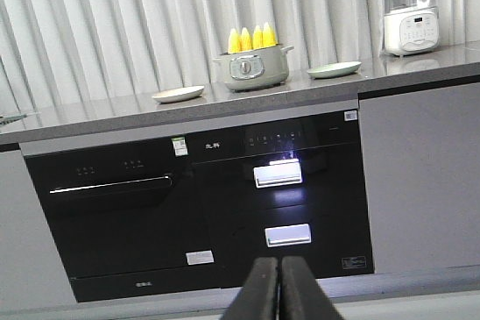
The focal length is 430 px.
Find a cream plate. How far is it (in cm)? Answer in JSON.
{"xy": [178, 93], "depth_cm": 167.0}
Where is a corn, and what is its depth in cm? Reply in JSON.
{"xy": [257, 39], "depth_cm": 162.4}
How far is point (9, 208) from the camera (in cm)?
160.9
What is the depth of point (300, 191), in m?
1.516
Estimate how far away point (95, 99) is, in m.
2.103
